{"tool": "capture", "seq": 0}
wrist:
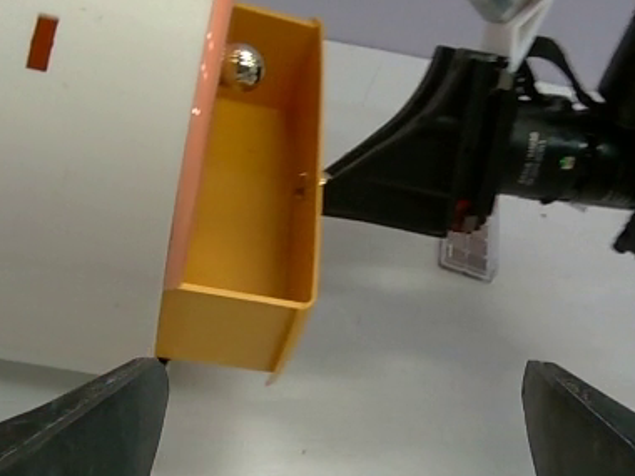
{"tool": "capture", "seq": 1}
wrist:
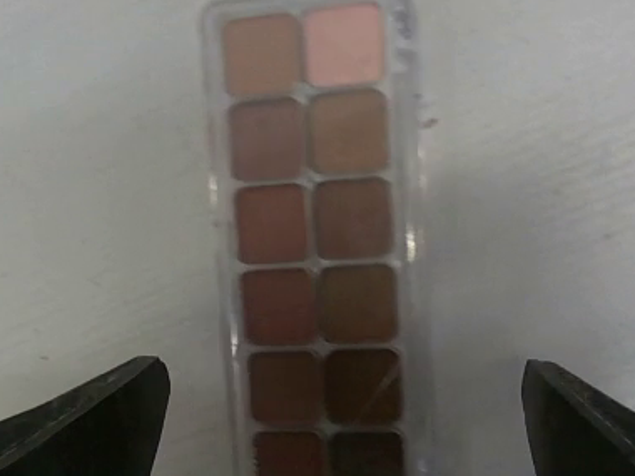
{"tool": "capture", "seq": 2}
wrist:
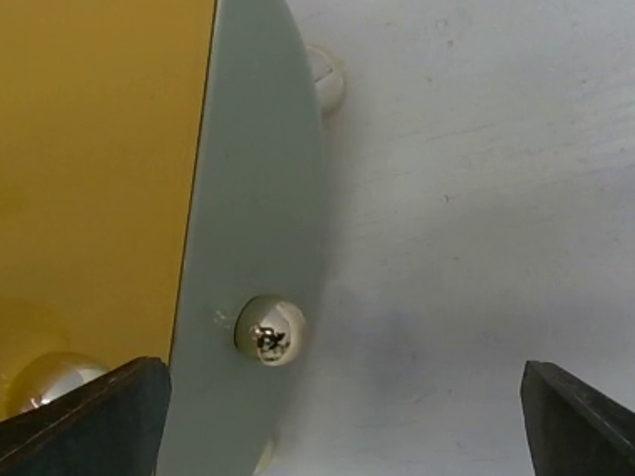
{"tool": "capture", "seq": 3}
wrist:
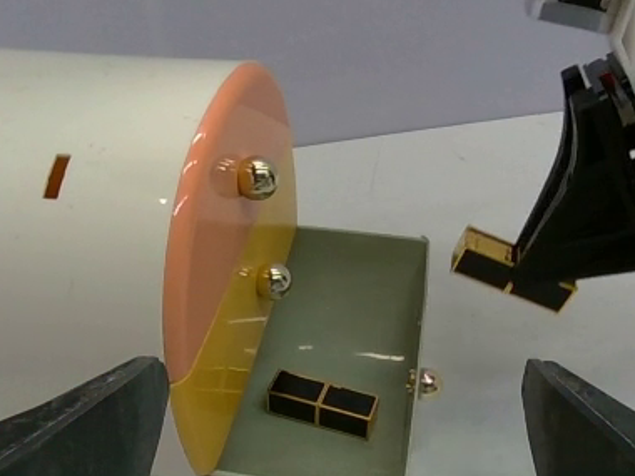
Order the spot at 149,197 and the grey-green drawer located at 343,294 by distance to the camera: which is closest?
The spot at 149,197
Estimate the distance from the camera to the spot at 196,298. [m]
~0.288 m
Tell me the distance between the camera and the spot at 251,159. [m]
~0.343 m
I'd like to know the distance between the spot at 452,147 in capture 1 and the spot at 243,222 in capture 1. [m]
~0.056 m
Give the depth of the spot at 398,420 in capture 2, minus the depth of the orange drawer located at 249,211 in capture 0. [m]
-0.153 m
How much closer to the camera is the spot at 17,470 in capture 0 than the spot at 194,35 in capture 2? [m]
0.070 m
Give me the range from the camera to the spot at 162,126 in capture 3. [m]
~0.302 m
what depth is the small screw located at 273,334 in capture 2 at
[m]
~0.202 m
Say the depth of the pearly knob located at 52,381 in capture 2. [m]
~0.143 m
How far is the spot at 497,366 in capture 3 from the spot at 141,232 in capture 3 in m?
~0.330 m
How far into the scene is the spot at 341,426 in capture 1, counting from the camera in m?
~0.164 m
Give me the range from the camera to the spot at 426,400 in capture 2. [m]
~0.247 m
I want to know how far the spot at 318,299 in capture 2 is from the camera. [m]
~0.268 m
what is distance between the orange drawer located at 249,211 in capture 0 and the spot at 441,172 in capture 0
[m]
~0.119 m
